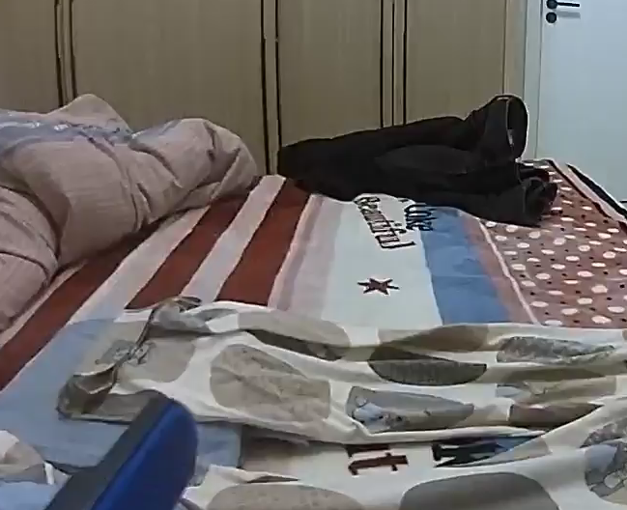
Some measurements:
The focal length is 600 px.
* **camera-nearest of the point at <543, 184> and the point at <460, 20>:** the point at <543, 184>
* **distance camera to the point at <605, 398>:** 0.5m
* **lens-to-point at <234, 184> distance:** 1.2m
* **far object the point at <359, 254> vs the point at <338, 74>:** the point at <338, 74>
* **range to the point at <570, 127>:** 2.6m
